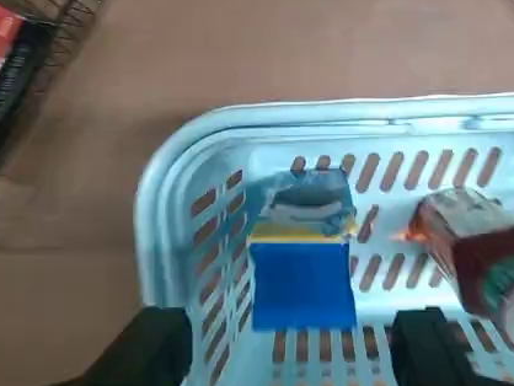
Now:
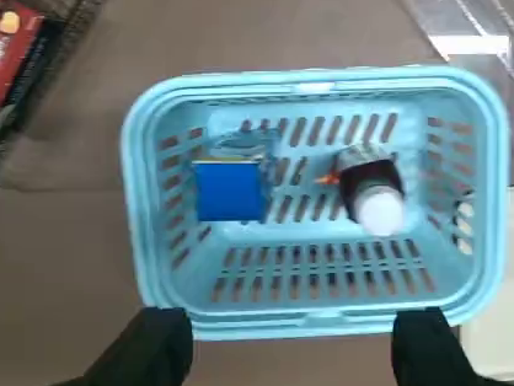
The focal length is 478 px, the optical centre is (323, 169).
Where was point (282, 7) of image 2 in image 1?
[349, 5]
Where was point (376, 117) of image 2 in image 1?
[474, 153]
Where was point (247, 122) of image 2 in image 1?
[300, 158]
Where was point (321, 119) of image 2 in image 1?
[400, 156]
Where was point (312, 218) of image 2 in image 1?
[385, 285]
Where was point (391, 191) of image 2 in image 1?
out of view
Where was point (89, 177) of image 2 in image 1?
[87, 232]
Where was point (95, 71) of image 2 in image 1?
[95, 92]
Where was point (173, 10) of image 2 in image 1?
[203, 9]
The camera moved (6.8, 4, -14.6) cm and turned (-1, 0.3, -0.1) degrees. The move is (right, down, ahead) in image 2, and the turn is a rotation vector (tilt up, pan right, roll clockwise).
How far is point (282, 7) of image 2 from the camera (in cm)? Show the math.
Match in image 1: (349, 5)
Lens distortion: small
With the camera's turn undone = (349, 5) rotated by (1, -0.3, 0.1) degrees = (347, -4)
Disparity in x = 347 − 282 = 65 px
Pixels from centre = 347 − 323 = 24 px
Depth = (focal length × move right − pixels from centre × move ahead) / disparity = (478 × 6.8 − 24 × (-14.6)) / 65 = (3250.4 − (-350.4)) / 65 = 3600.8 / 65 = 55.4 cm
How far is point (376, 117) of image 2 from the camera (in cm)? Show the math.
Match in image 1: (474, 153)
Lens distortion: small
With the camera's turn undone = (474, 153) rotated by (1, -0.3, 0.1) degrees = (471, 145)
Disparity in x = 471 − 376 = 95 px
Pixels from centre = 471 − 323 = 148 px
Depth = (focal length × move right − pixels from centre × move ahead) / disparity = (478 × 6.8 − 148 × (-14.6)) / 95 = (3250.4 − (-2160.8)) / 95 = 5411.2 / 95 = 57.0 cm
